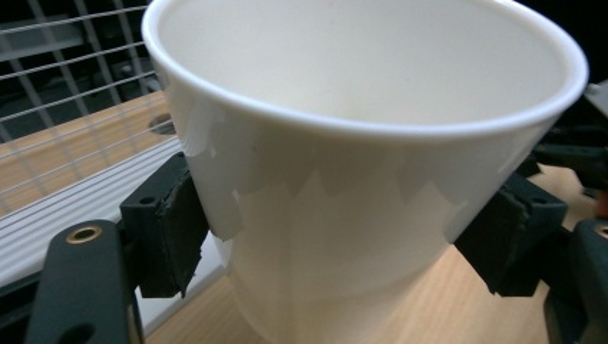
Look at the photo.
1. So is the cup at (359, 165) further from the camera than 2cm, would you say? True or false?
true
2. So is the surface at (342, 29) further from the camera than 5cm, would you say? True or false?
true
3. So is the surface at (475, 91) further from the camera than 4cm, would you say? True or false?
true
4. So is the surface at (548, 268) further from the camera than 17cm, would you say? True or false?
false
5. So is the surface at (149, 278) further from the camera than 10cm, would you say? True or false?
false
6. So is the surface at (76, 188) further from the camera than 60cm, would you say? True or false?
false
